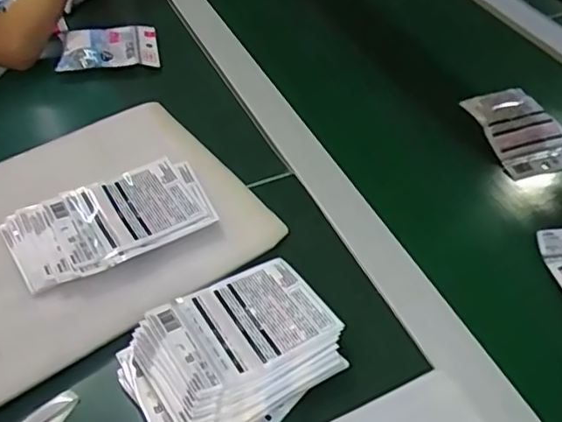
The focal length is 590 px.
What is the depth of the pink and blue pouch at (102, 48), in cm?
79.7
